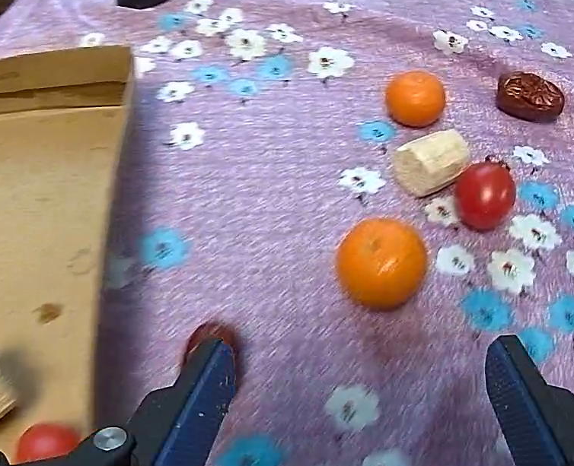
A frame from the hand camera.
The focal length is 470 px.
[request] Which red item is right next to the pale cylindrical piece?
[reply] a small tomato
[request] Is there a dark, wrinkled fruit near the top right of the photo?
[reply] Yes, there is a dark, wrinkled fruit near the top right.
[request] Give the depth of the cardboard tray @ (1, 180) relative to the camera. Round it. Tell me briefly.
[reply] Estimated at 9 inches.
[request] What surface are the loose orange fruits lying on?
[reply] They are lying on a purple cloth with white and blue flowers.
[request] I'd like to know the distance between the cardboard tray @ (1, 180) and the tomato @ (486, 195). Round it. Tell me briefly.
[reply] Somewhere around 10 inches.
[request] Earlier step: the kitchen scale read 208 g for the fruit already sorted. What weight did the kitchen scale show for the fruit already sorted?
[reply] The kitchen scale showed 208 g.
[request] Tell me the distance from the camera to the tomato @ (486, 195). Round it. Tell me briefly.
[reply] Around 8 inches.
